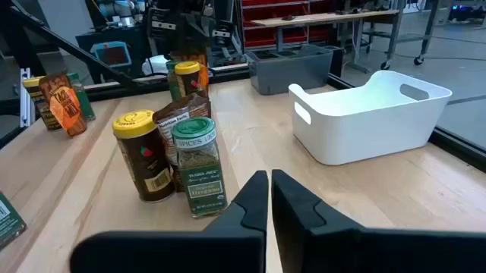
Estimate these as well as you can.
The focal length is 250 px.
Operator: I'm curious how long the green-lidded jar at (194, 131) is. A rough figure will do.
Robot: ~11 centimetres
